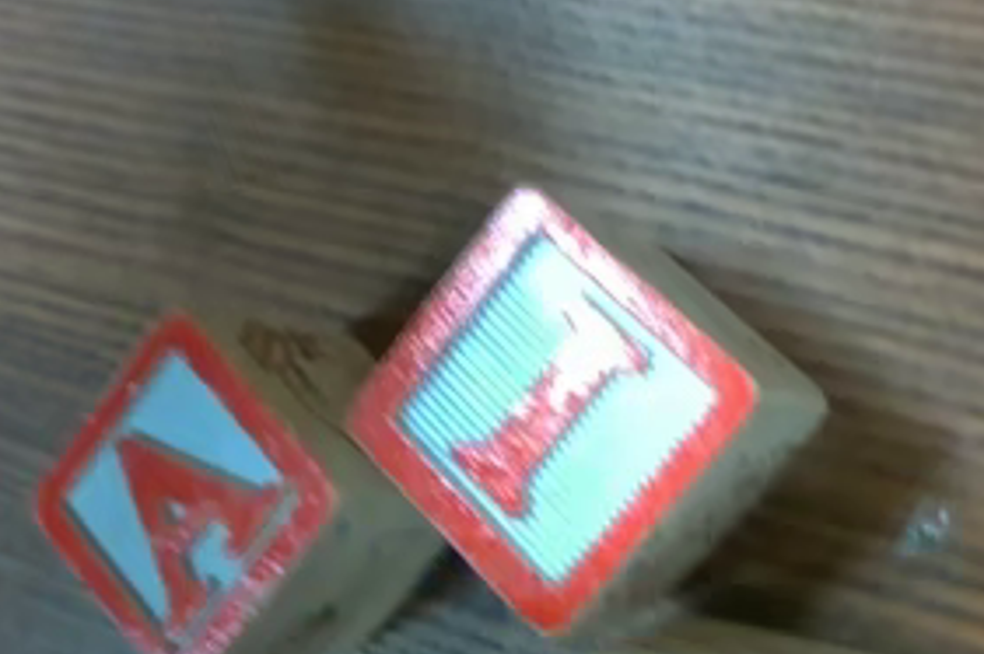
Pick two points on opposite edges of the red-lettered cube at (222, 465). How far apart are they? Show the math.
True span ~ 4.1 cm
Opposite edges: (133, 354), (360, 638)
Span in pixels = sqrt((360 - 133)**2 + (638 - 354)**2) = 364 px
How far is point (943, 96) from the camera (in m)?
0.12
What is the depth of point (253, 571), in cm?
11.0
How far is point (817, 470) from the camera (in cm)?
12.1
